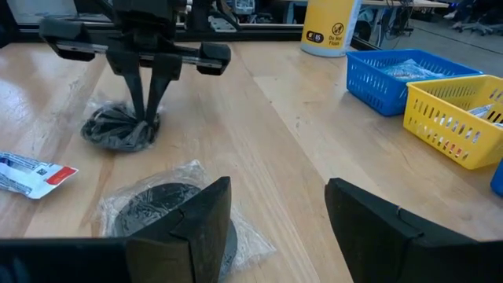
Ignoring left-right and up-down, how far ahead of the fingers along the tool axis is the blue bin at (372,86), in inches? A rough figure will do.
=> 10 in.
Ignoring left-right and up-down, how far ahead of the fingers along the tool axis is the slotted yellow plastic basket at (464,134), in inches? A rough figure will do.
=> 6 in.
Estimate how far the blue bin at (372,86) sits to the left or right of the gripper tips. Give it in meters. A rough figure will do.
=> 0.15 m to the right.
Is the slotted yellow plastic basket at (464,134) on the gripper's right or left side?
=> Right.
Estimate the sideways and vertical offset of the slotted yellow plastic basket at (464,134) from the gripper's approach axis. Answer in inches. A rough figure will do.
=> 8 in to the right, then 1 in down.
